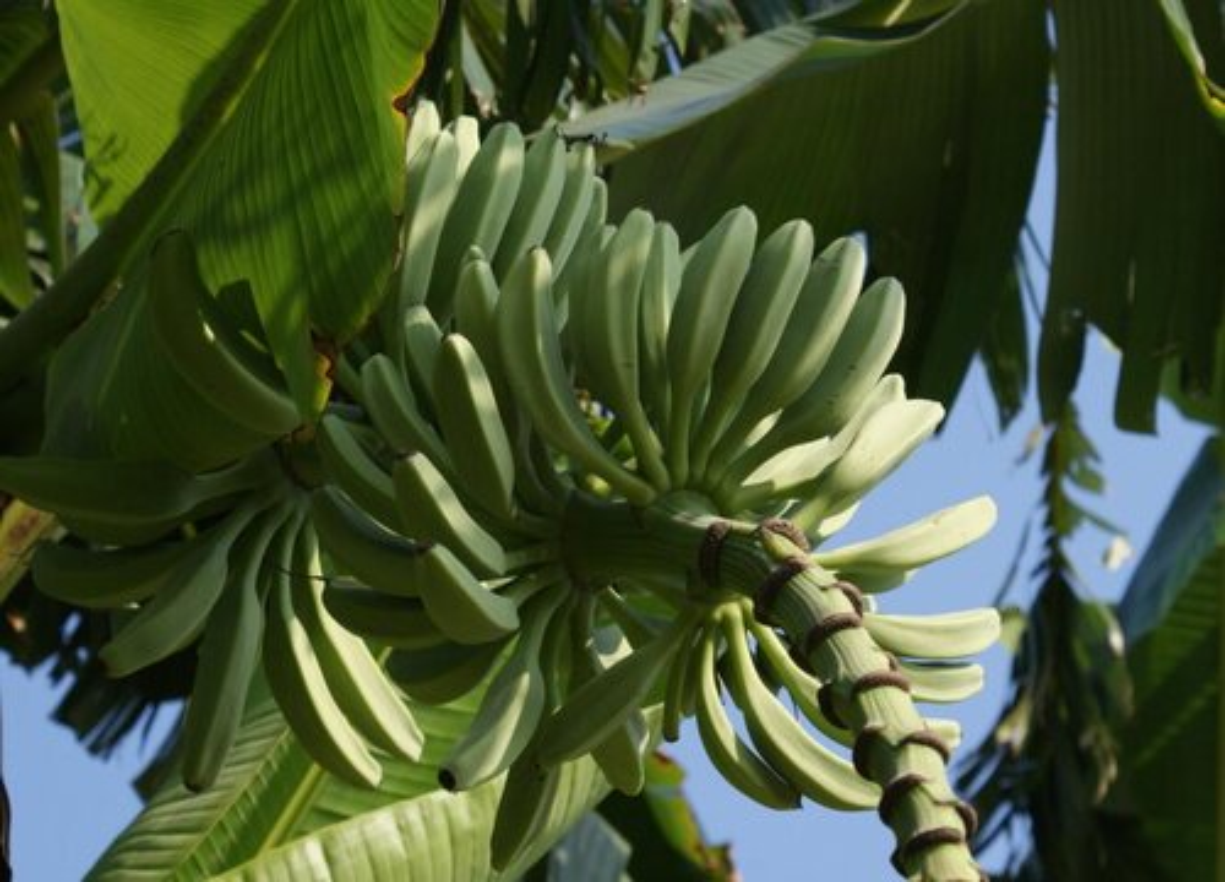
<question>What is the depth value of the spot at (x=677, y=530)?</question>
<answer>Estimated at 5 ft.</answer>
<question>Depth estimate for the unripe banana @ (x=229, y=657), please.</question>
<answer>I'd say 6 ft.</answer>
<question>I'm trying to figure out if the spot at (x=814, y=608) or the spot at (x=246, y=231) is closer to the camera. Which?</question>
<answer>The closer one is the spot at (x=814, y=608).</answer>
